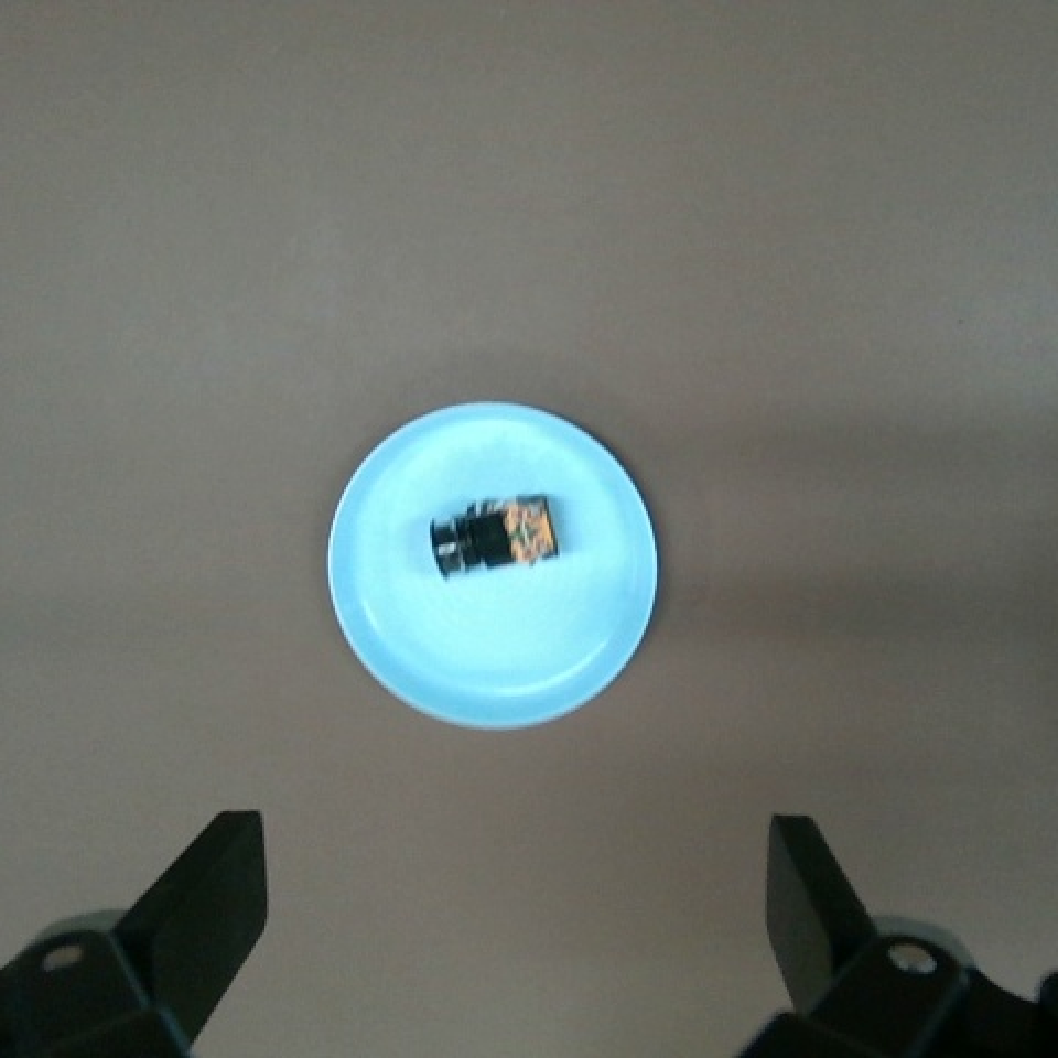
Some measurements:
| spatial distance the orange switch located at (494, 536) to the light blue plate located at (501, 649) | 7.8 cm |
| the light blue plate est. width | 18.9 cm |
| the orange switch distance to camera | 46.5 cm |
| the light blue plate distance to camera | 50.6 cm |
